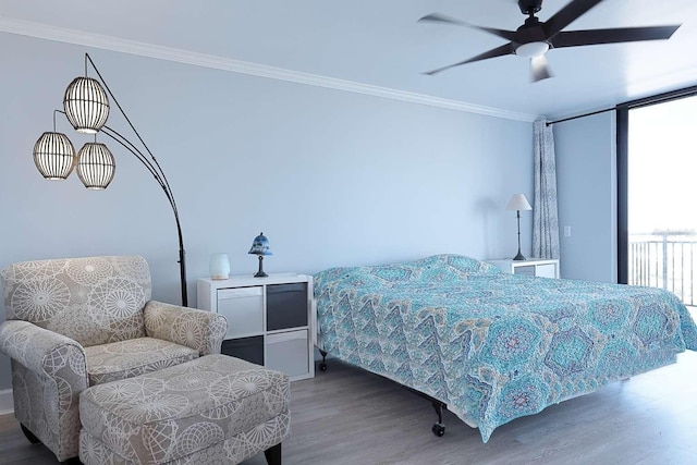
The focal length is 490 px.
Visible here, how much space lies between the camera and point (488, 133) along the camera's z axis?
512 centimetres

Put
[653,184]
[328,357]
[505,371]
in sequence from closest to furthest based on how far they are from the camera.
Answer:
[505,371] → [328,357] → [653,184]

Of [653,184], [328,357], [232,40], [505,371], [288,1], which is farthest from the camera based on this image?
[653,184]

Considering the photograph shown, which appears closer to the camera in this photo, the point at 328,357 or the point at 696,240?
the point at 328,357

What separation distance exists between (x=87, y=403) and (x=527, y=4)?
9.10ft

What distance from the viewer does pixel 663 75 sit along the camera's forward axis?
4.02m

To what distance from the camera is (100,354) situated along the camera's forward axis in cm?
238

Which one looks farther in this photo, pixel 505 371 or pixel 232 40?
pixel 232 40

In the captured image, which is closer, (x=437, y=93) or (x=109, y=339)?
(x=109, y=339)

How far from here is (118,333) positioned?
107 inches

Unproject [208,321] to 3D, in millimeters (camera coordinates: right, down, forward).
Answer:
(-721, 460, 2525)

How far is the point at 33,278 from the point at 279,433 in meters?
1.57

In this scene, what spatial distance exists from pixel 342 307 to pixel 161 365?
137 centimetres

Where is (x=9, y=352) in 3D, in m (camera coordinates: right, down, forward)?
(-1.54, 0.54, 2.22)

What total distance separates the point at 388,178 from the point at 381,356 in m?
1.91

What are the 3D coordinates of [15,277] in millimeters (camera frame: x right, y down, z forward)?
(-1731, 232, 2549)

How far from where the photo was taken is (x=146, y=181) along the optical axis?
335cm

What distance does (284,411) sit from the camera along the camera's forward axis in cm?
212

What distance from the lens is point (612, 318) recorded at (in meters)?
2.73

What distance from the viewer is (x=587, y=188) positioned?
5098 millimetres

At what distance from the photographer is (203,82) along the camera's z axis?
355cm

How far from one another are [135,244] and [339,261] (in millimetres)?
1602

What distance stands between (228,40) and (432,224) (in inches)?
98.0
